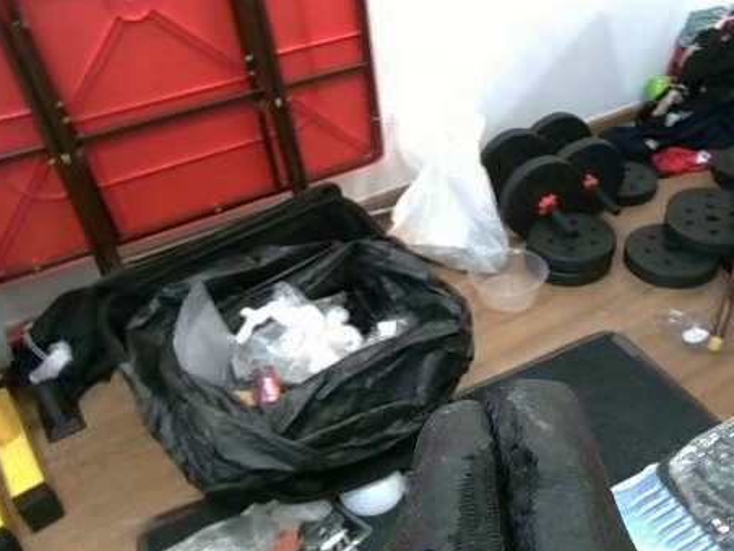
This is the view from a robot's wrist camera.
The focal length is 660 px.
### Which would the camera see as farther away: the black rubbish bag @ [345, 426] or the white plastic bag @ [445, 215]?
white plastic bag

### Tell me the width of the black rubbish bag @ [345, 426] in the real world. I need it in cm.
48.2

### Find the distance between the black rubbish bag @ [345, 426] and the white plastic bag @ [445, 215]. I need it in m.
0.636

